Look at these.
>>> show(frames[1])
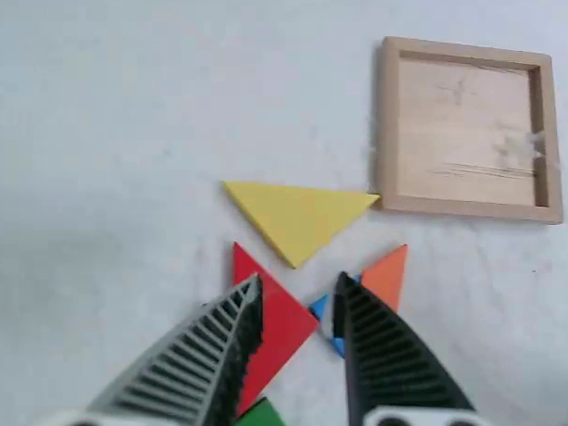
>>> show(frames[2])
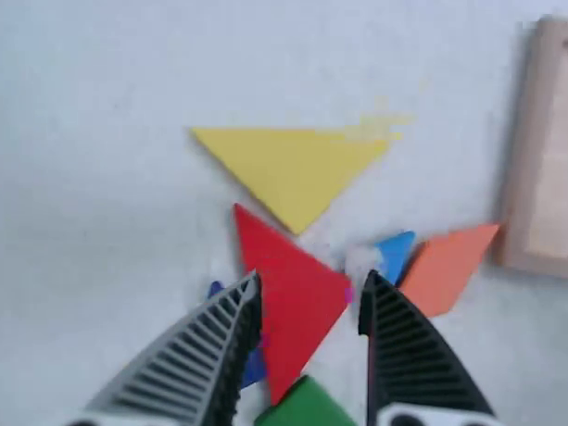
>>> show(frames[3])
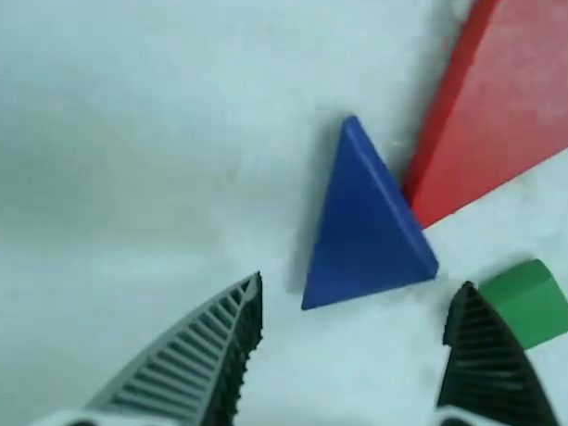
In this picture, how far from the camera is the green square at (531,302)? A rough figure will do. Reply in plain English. The camera sees the green square at (531,302) at a depth of 0.14 m.
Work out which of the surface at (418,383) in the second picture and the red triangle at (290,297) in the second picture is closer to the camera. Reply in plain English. Looking at the surface at (418,383) in the second picture and the red triangle at (290,297) in the second picture, the camera sits closer to the surface at (418,383) in the second picture.
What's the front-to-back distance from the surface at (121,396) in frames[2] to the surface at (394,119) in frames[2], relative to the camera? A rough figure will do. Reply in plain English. The depth offset of the surface at (394,119) in frames[2] relative to the surface at (121,396) in frames[2] is 0.12 m.
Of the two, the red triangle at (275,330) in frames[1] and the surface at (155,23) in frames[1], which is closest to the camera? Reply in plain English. Depth-wise, of the red triangle at (275,330) in frames[1] and the surface at (155,23) in frames[1], the nearer is the red triangle at (275,330) in frames[1].
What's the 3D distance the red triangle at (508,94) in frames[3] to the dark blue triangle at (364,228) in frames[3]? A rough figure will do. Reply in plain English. Between the red triangle at (508,94) in frames[3] and the dark blue triangle at (364,228) in frames[3], the distance is 0.05 m.
